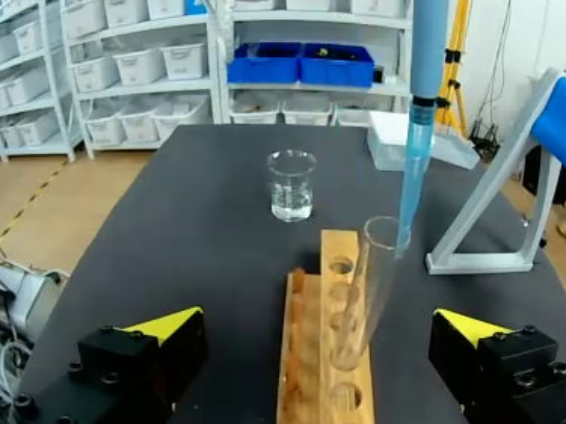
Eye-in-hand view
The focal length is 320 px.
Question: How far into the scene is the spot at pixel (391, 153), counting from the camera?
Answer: 53 centimeters

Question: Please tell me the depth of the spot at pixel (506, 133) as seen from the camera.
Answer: 222 centimeters

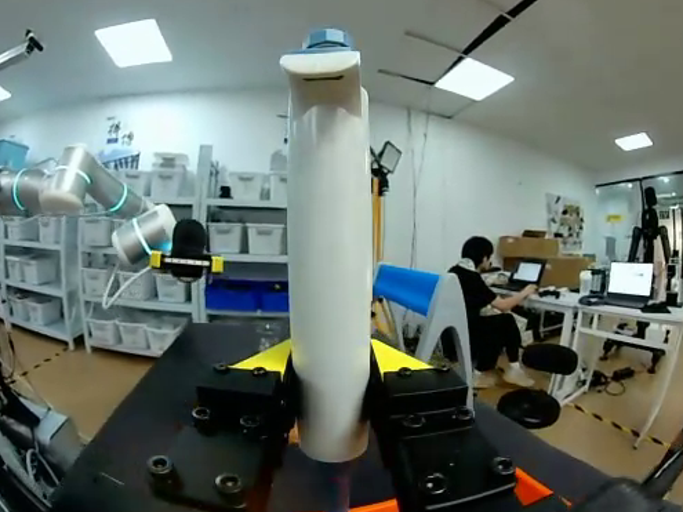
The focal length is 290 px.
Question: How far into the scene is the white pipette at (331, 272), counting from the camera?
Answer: 8 centimeters

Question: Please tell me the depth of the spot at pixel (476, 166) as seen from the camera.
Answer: 321 centimeters

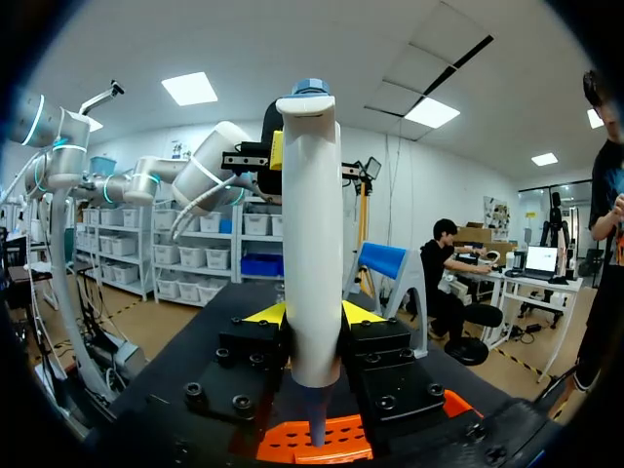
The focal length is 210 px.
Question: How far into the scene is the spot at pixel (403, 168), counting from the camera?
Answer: 296 centimeters

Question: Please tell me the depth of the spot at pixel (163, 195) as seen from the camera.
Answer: 200 centimeters

